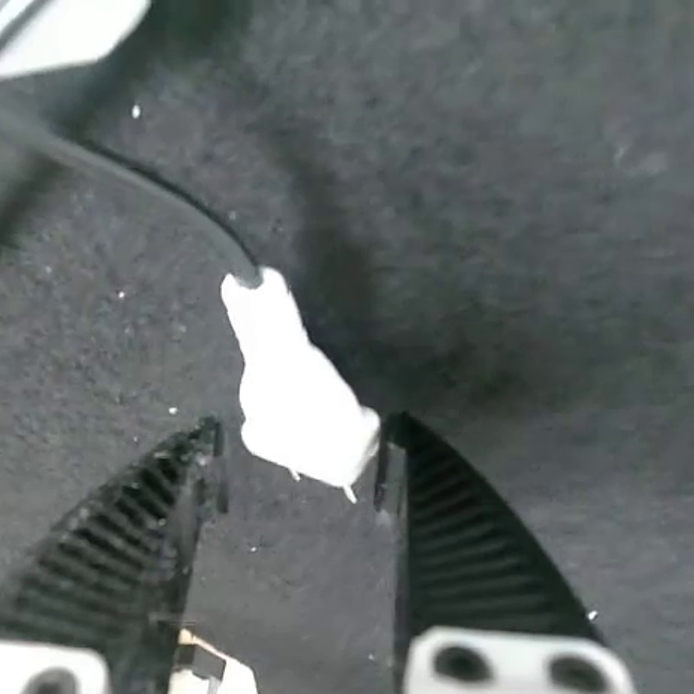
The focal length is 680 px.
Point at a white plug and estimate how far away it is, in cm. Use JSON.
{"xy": [308, 423], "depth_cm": 11.4}
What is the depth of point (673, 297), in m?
0.100
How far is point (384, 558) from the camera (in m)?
0.157
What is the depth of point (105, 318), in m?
0.123
